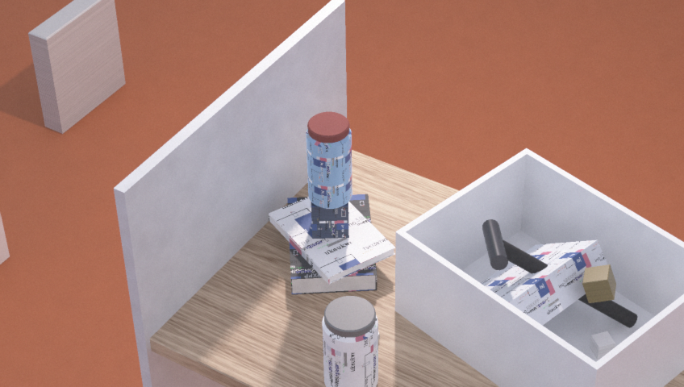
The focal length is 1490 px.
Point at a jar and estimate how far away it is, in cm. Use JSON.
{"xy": [350, 343], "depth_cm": 218.3}
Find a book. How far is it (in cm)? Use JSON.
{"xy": [331, 251], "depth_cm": 244.9}
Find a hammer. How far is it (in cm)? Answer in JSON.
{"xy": [535, 265], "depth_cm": 230.1}
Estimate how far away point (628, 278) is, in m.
2.395
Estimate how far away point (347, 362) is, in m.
2.209
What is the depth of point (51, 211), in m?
3.878
